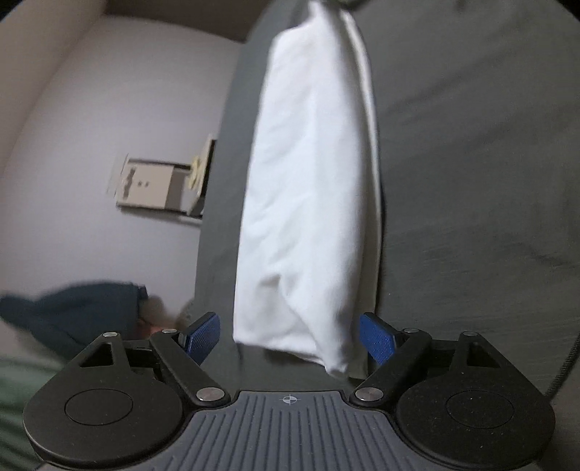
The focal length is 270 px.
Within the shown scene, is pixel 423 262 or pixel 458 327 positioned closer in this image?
pixel 458 327

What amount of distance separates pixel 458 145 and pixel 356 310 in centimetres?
12.7

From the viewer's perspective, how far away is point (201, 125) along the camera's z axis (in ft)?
6.07

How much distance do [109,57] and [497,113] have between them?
262.0 centimetres

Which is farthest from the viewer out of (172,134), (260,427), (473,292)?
(172,134)

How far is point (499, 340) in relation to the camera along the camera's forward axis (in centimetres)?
9.7

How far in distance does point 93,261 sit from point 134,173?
0.62 meters

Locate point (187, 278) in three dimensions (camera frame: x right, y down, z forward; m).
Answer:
(-0.642, 0.180, 1.686)

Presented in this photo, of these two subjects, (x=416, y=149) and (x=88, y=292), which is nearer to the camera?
(x=416, y=149)

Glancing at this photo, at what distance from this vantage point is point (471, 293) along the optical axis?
118 millimetres

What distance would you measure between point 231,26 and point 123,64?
114.3cm

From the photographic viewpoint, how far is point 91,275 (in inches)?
53.07

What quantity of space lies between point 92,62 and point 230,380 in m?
2.54

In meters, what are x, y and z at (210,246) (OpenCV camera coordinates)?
(-0.173, -0.010, 0.600)

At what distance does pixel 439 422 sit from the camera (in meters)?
0.04

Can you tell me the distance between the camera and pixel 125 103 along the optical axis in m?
1.55

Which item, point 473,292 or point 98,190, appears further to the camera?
point 98,190

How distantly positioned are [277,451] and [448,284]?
130 mm

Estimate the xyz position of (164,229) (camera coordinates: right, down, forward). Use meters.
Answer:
(-0.793, -0.137, 1.641)

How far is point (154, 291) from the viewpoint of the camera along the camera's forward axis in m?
1.56

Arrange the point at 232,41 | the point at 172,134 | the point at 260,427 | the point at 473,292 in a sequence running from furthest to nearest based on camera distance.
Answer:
the point at 232,41, the point at 172,134, the point at 473,292, the point at 260,427

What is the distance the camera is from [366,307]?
17.6 centimetres

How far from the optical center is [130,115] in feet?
5.15
